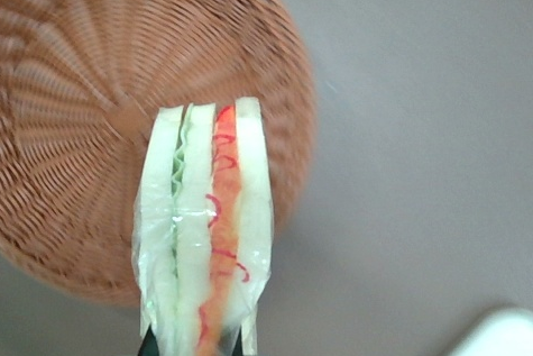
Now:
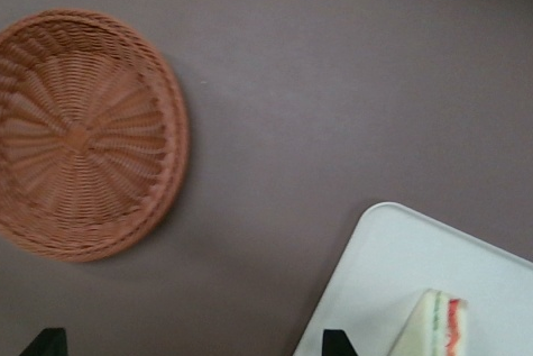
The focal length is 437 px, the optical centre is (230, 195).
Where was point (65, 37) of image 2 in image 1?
out of view
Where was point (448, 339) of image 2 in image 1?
out of view
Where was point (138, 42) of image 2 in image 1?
[272, 8]
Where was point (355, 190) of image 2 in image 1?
[485, 286]
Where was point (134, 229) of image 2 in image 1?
hidden
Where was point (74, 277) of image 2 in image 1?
[76, 301]
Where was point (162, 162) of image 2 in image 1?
hidden
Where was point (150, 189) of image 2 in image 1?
hidden
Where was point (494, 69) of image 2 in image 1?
out of view
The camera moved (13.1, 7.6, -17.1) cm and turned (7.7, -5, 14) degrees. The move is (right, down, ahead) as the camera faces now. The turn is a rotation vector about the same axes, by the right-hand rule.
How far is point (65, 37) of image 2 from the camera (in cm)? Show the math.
Match in image 1: out of view, so can't triangulate
Depth ≈ 52.0 cm
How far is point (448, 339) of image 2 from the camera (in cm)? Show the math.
Match in image 1: out of view, so can't triangulate
Depth ≈ 48.4 cm
